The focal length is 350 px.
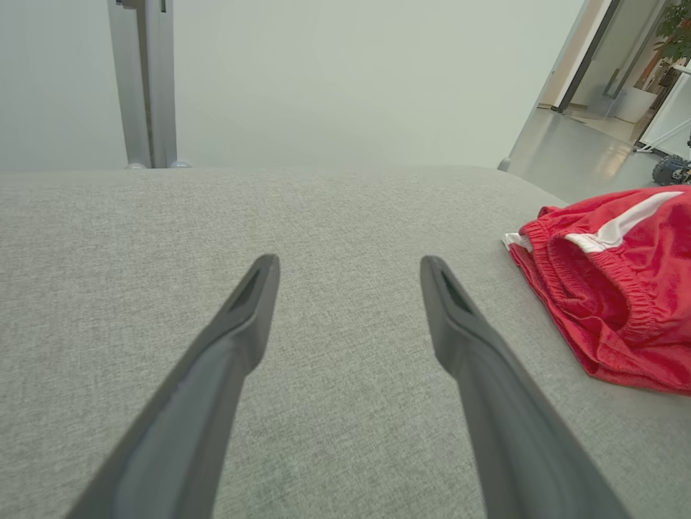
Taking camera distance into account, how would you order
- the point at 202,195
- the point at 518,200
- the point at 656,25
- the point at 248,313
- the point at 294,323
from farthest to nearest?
the point at 656,25 > the point at 518,200 > the point at 202,195 > the point at 294,323 > the point at 248,313

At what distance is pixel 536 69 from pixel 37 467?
1.158 meters

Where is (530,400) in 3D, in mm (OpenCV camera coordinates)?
(33, 25, 62)

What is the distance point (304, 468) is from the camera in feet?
0.477

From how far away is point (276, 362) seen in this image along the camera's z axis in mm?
178

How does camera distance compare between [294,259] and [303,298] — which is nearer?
[303,298]

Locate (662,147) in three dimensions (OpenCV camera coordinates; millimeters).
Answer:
(2585, -911, 2755)

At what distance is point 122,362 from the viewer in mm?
160

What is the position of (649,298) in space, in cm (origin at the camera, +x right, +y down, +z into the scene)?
(20.0, 2.5, 22.8)

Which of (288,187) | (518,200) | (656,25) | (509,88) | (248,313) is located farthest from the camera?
(656,25)

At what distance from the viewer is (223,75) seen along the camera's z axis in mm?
552

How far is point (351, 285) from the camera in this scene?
0.235 meters

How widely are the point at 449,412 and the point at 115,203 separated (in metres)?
0.266

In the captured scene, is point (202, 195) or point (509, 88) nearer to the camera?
point (202, 195)

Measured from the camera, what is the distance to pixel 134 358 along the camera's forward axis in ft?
0.533

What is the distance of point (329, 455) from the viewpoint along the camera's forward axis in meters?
0.152

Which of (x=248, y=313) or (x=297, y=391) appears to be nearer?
(x=248, y=313)

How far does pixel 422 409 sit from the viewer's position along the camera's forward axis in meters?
0.178

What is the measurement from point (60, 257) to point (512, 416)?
24.2 cm

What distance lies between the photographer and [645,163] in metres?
2.706

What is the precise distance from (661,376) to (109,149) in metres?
0.702

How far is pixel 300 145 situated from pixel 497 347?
689 mm

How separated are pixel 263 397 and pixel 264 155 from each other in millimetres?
593
